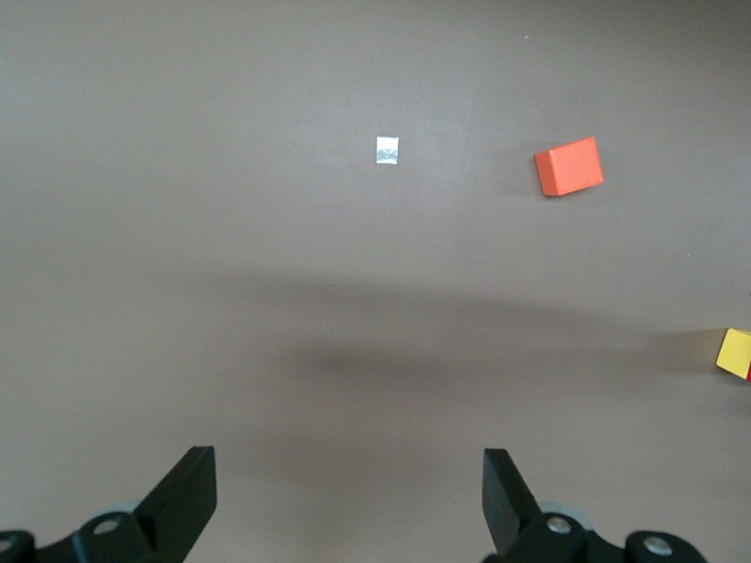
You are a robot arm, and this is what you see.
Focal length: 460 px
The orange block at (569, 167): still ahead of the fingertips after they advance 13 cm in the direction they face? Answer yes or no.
yes
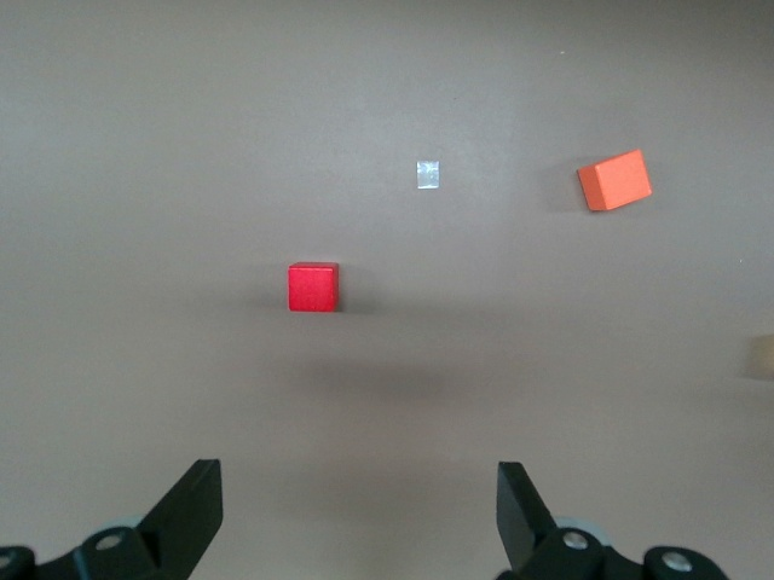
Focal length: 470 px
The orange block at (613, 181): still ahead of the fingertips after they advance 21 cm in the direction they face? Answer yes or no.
yes
